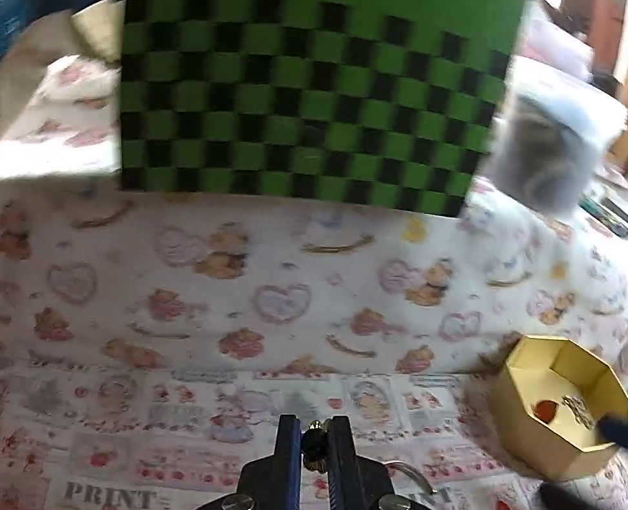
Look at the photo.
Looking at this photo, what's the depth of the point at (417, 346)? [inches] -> 11.0 in
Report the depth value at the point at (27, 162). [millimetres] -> 189 mm
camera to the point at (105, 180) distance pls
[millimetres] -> 185 mm
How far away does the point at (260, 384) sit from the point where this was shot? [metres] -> 0.259 m
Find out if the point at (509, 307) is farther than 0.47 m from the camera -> no
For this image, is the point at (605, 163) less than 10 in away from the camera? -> no
